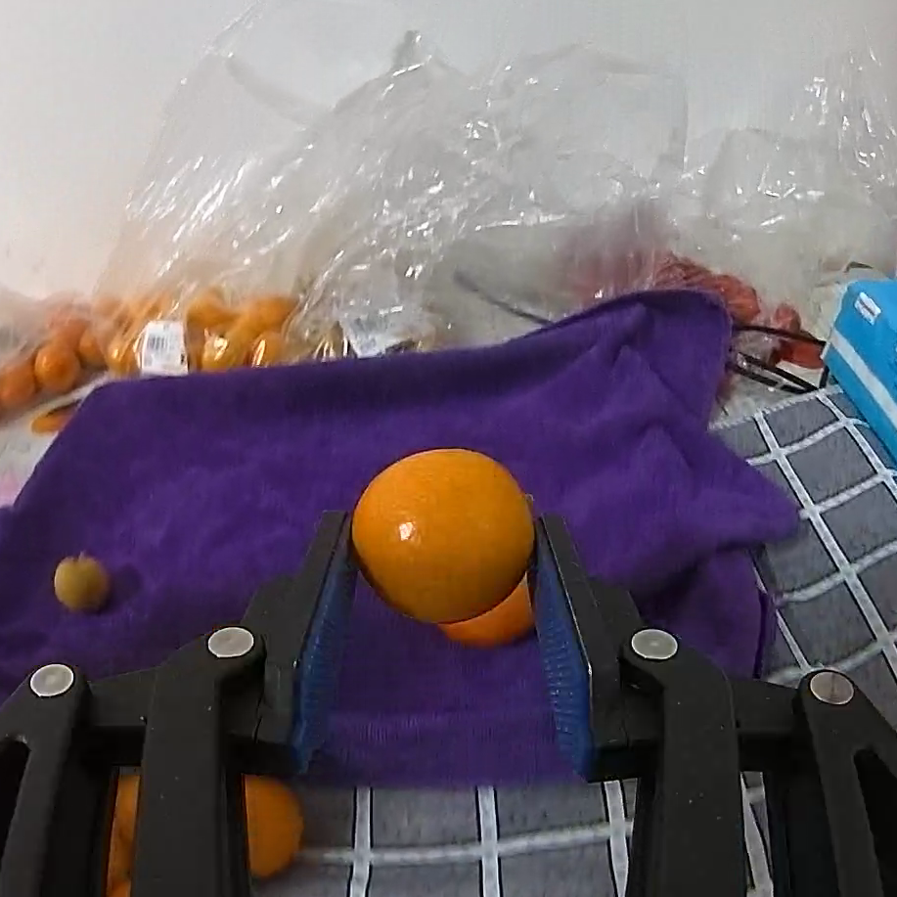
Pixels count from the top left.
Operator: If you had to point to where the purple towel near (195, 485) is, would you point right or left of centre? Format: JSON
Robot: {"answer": "left"}
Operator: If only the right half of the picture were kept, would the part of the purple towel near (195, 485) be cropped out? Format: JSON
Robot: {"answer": "yes"}
